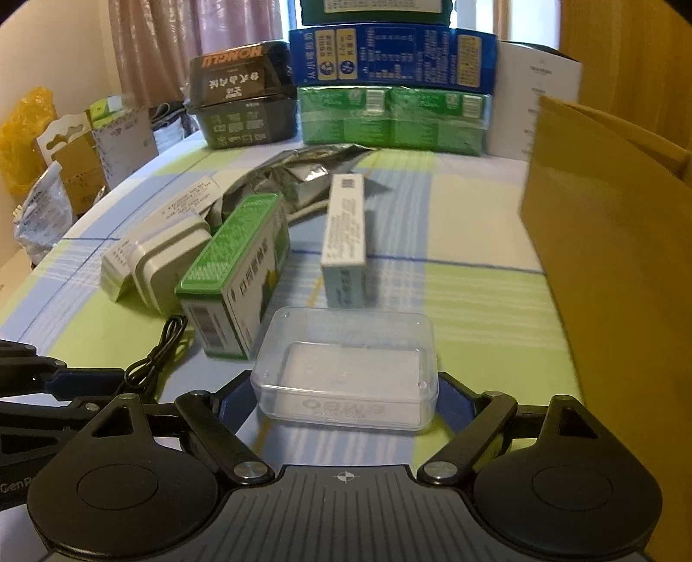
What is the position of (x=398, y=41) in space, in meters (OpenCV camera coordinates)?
(0.070, -0.335, 0.318)

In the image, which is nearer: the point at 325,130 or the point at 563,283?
the point at 563,283

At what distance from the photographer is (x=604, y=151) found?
0.122 m

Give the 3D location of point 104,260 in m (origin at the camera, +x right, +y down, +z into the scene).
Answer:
(-0.172, -0.028, 0.186)

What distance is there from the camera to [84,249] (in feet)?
1.011

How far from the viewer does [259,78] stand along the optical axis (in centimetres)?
39.3

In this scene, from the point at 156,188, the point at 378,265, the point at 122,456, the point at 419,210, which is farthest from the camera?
the point at 156,188

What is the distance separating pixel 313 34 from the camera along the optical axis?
33.1 cm

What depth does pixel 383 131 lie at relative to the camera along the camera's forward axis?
412mm

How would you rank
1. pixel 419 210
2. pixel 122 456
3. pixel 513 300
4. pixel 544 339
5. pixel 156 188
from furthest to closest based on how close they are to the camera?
pixel 156 188 > pixel 419 210 > pixel 513 300 > pixel 544 339 > pixel 122 456

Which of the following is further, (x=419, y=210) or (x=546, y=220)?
(x=419, y=210)

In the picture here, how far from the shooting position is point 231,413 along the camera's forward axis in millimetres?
108

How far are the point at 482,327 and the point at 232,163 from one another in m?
0.411

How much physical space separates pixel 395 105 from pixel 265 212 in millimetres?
292

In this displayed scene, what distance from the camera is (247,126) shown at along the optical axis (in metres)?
0.452

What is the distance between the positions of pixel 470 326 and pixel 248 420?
0.146 m

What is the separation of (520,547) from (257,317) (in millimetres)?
186

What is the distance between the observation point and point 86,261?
0.288 m

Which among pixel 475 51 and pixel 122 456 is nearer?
pixel 122 456

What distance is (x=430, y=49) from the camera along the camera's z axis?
0.317 metres

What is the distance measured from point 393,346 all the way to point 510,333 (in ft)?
0.325

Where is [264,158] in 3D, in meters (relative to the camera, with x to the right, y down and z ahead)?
(-0.117, -0.206, 0.433)

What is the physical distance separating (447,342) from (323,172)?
0.192 meters
